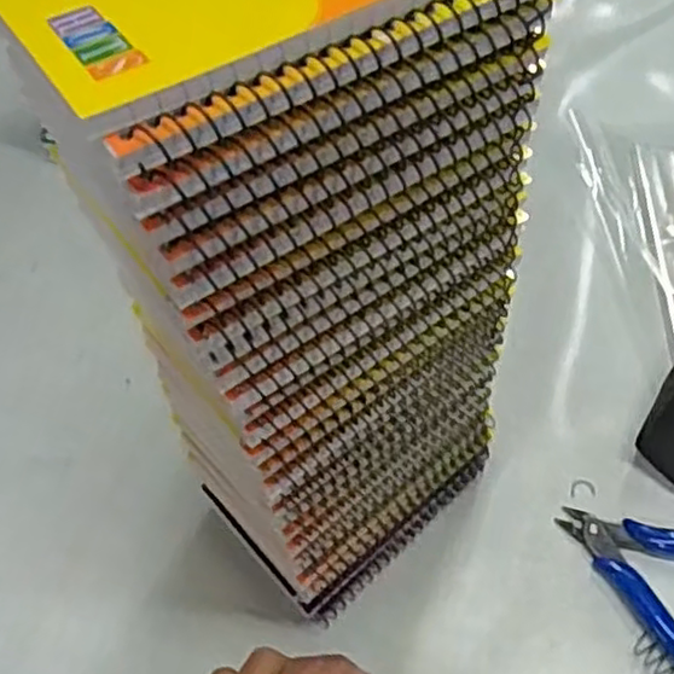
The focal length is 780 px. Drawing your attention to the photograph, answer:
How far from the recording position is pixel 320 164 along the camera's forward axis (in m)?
0.199

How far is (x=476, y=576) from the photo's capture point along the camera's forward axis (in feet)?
1.361

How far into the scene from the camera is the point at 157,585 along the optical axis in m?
0.426

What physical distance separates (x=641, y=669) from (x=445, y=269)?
0.774ft

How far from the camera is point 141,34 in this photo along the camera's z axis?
0.179 metres

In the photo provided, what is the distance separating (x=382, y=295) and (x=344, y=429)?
63 mm

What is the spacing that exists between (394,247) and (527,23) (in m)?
0.077

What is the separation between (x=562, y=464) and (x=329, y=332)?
24.0 cm

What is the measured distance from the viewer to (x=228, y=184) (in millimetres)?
184

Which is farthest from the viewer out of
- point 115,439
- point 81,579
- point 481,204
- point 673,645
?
point 115,439

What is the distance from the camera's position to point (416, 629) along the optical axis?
1.319 feet

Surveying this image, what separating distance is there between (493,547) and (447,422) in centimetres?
9.5

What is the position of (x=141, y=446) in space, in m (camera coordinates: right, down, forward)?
(-0.114, 0.064, 0.469)

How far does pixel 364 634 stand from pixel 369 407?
0.156m

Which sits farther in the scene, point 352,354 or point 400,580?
point 400,580

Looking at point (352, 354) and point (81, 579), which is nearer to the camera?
point (352, 354)

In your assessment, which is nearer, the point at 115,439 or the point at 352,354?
the point at 352,354

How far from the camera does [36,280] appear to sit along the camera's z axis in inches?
21.32

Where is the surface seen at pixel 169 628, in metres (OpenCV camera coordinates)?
(-0.084, 0.147, 0.411)

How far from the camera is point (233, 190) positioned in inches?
7.36

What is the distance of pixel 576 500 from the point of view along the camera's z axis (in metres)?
0.432

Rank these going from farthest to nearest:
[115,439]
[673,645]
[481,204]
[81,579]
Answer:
1. [115,439]
2. [81,579]
3. [673,645]
4. [481,204]

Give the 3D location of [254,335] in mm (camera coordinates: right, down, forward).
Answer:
(-24, -1, 231)
